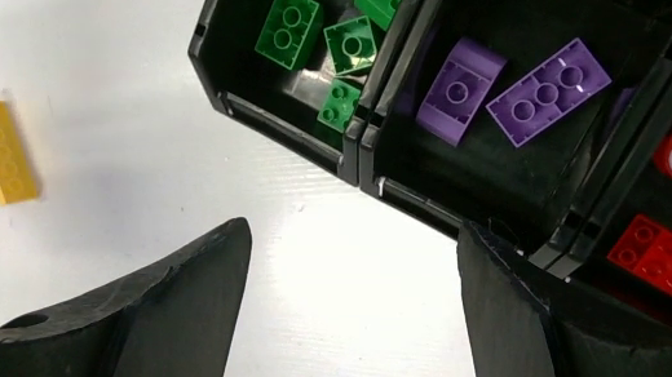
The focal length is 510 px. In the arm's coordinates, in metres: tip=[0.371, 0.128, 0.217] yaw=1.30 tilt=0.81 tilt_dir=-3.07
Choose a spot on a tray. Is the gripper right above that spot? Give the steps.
Tray: pixel (437, 209)
Spot straight below the gripper: (466, 164)
Error right in the image ~ -0.010 m
Error up in the image ~ -0.024 m
Image right, in the arm's axes = (cos(yaw), sin(yaw)) = (cos(1.30), sin(1.30)) = (0.267, 0.964)
Image up, in the arm's axes = (-sin(yaw), cos(yaw)) = (-0.964, 0.267)
Move = error right * image right + error up * image up = -0.010 * (0.267, 0.964) + (-0.024) * (-0.964, 0.267) = (0.020, -0.016) m
New position = tip + move = (0.371, 0.128) + (0.020, -0.016) = (0.391, 0.112) m
Length of the move = sqrt(0.020**2 + (-0.016)**2) = 0.026 m
Lined up (within 0.02 m)? 0.026 >= 0.02, so no
